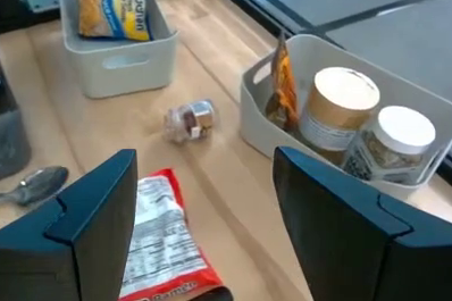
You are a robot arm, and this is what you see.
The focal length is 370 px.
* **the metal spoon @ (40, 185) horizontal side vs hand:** Left.
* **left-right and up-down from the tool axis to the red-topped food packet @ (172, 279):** Left 16 mm / down 182 mm.
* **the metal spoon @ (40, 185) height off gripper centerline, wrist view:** Down 151 mm.
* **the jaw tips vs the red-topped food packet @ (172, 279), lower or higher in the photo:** Higher.
